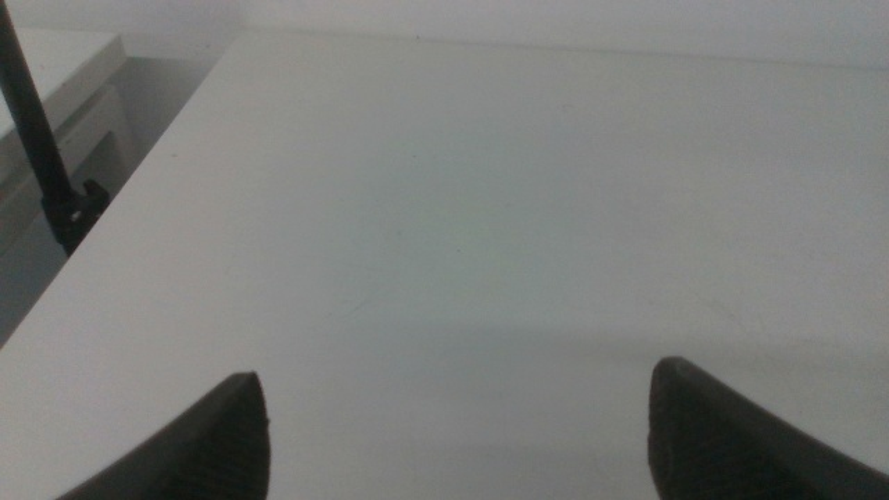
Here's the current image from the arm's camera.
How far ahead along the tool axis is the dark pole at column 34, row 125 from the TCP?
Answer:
29.8 cm
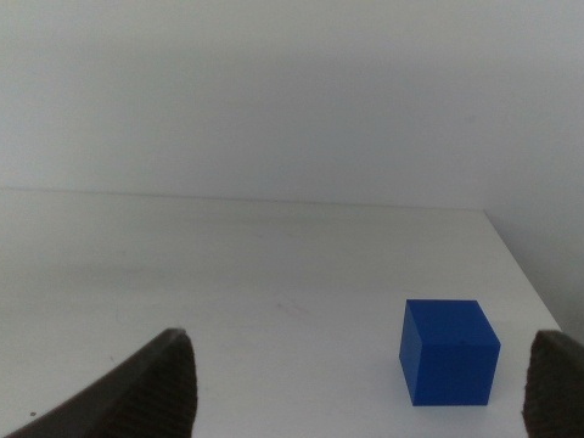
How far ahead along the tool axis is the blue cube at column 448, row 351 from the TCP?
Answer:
18.8 cm
